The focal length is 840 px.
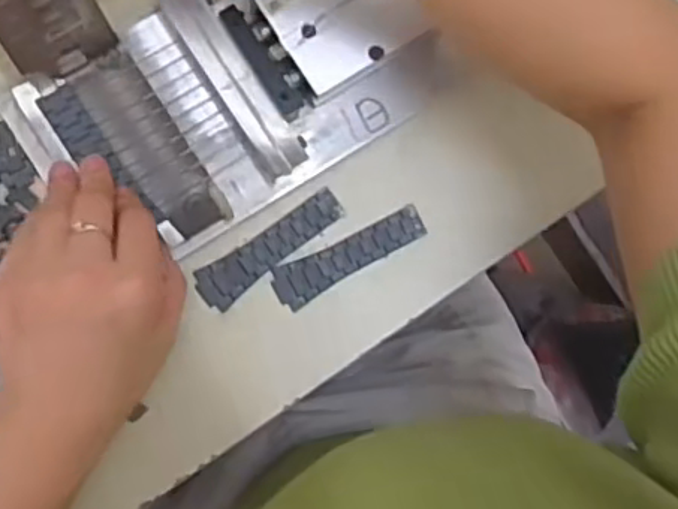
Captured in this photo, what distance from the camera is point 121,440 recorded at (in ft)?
1.387

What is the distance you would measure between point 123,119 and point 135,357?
12.1 centimetres

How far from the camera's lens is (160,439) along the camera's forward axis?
0.425 metres

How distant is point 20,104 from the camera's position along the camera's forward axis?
1.347 ft

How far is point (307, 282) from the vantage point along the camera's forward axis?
438mm

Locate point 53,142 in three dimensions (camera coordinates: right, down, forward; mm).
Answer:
(-139, -54, 409)

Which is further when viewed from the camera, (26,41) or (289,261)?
(289,261)

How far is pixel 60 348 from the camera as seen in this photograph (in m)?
0.351

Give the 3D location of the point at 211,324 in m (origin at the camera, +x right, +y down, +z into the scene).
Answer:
(-0.066, 0.036, 0.432)

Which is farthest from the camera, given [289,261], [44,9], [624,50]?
[289,261]

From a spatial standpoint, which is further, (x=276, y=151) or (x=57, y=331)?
(x=276, y=151)

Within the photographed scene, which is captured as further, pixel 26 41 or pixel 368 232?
pixel 368 232

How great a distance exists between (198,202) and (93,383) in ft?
0.343

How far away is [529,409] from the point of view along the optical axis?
1.917 ft

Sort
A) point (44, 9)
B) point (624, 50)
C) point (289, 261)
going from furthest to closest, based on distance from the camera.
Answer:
point (289, 261)
point (44, 9)
point (624, 50)

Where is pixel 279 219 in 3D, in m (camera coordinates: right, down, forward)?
(-0.031, -0.018, 0.438)

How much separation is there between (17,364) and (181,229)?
0.103 m

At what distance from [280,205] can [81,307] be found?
0.129 m

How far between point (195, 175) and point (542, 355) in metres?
0.679

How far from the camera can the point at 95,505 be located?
415mm

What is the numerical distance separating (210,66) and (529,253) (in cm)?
83.8

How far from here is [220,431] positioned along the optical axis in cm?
42.9

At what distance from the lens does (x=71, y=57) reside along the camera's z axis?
16.13 inches
